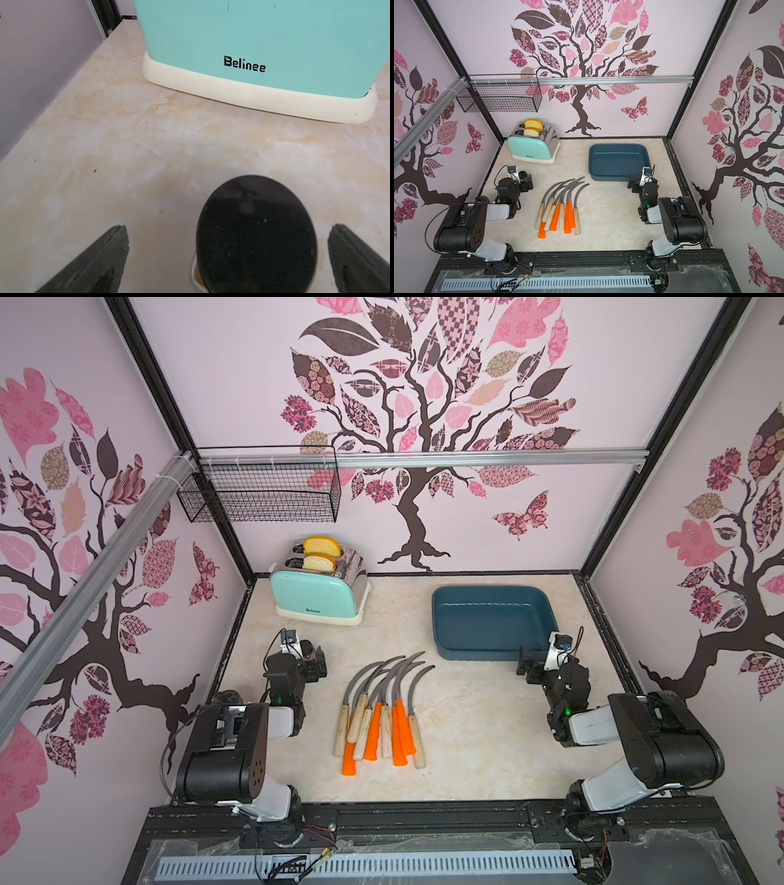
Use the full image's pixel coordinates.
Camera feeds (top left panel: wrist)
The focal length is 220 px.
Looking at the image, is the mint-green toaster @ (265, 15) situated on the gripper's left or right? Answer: right
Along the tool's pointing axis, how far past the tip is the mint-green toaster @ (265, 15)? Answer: 127 millimetres
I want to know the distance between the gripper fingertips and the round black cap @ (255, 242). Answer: 27 millimetres
